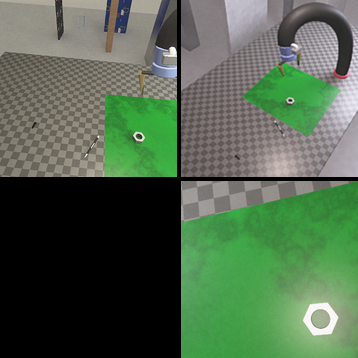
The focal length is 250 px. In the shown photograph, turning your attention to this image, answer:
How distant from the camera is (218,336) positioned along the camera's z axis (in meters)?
0.351

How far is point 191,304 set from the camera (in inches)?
14.49

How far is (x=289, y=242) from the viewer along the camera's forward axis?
1.164 ft

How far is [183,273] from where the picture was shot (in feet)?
1.247

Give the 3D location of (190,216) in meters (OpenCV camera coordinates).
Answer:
(-0.123, -0.084, 0.397)

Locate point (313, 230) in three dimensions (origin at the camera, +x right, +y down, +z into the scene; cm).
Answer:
(6.4, -5.6, 35.1)

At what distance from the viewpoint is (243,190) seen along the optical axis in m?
0.387

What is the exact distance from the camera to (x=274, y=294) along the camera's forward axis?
0.345m

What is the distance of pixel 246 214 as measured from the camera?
0.377m

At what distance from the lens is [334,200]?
353 mm

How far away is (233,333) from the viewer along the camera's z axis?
347mm
